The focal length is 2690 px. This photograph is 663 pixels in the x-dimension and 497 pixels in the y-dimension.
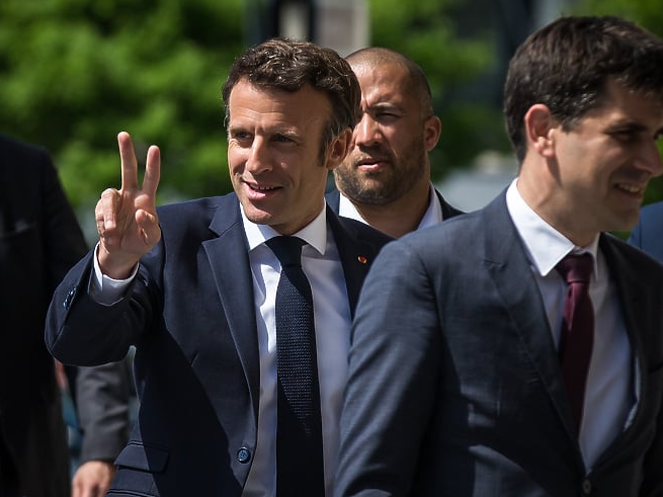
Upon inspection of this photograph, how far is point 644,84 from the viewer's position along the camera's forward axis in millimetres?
6125

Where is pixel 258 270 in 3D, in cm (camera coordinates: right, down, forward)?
(-19, 6, 716)

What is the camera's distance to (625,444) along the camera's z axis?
6.06 metres

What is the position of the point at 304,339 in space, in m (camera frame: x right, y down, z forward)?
(-0.07, 0.23, 6.88)

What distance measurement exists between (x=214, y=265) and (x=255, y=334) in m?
0.25

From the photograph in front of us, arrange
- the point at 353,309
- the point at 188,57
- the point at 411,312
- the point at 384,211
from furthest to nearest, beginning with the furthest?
the point at 188,57 > the point at 384,211 > the point at 353,309 > the point at 411,312

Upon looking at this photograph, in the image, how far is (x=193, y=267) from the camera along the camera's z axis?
7012 millimetres

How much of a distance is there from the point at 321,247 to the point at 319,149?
27 centimetres

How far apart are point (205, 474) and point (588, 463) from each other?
3.69ft

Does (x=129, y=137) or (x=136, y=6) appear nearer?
(x=129, y=137)

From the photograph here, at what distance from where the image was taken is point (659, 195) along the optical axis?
1982cm

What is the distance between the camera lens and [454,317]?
5.93 metres

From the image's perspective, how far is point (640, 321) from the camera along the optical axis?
632 centimetres

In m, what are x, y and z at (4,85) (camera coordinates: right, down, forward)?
(-3.25, -1.62, 26.72)

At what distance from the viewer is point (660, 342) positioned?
21.0 feet

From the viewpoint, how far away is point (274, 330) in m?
6.91

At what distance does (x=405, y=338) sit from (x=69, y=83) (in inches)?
800

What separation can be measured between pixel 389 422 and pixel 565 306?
1.78ft

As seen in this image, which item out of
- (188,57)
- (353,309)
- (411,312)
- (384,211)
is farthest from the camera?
(188,57)

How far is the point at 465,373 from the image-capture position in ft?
19.4

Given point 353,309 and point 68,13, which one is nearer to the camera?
point 353,309

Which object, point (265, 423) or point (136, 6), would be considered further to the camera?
point (136, 6)

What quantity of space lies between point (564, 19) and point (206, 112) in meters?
19.9
